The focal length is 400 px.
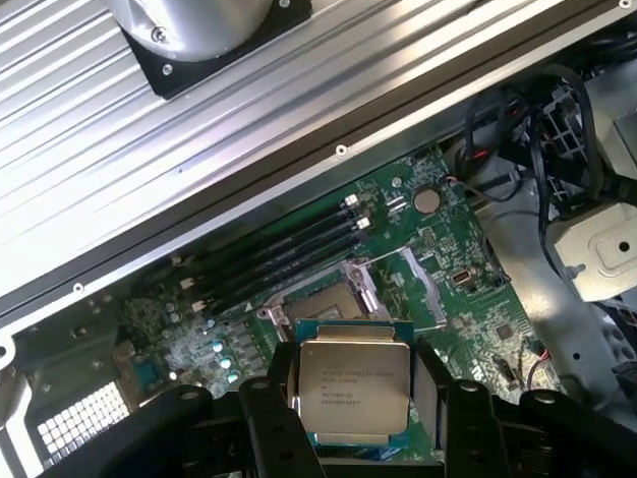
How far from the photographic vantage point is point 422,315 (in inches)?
12.67

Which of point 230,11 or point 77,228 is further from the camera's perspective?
point 77,228

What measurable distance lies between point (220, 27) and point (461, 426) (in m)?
0.339

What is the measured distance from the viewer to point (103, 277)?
0.183 m

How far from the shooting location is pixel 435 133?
31.1cm

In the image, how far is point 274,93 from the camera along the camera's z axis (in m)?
0.358

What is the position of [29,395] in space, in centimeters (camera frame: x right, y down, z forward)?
(-14.7, 8.0, 20.2)

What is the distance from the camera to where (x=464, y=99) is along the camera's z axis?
0.175 meters

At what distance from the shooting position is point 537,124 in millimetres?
275

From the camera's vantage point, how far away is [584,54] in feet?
0.781

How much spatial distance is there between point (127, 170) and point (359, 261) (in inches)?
9.06

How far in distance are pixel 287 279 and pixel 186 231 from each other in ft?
0.512

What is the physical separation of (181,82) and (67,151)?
0.423ft

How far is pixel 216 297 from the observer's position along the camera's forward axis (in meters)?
0.332

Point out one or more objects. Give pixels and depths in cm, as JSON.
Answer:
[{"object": "thin silvery cpu cover", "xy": [428, 290], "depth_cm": 32.1}]

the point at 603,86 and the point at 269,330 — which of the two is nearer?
the point at 603,86

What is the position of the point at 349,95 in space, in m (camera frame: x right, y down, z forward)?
(0.027, -0.127, 0.353)

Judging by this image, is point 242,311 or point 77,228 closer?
point 242,311
